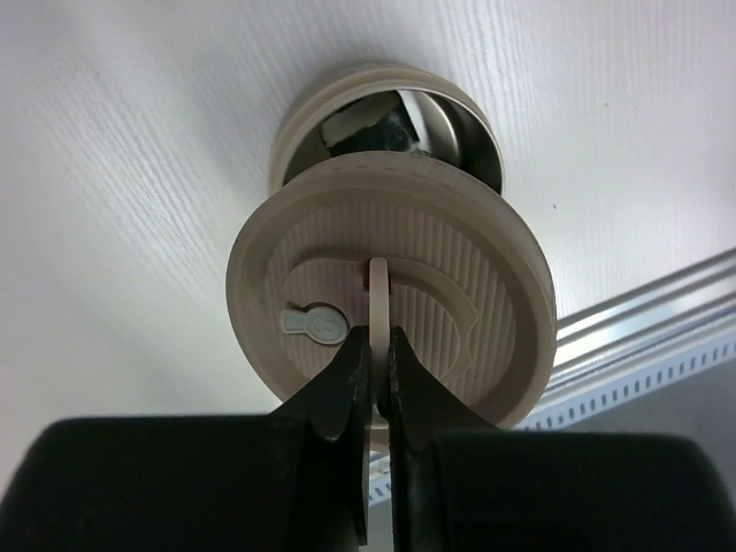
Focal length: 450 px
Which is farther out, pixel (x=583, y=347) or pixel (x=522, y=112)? It's pixel (x=583, y=347).
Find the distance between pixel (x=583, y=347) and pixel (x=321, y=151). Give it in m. Close to 0.290 m.
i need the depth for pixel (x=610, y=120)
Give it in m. 0.267 m or so.
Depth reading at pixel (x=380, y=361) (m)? Maybe 0.113 m.
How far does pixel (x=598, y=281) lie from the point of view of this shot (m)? It's roughly 0.340 m from the lens.
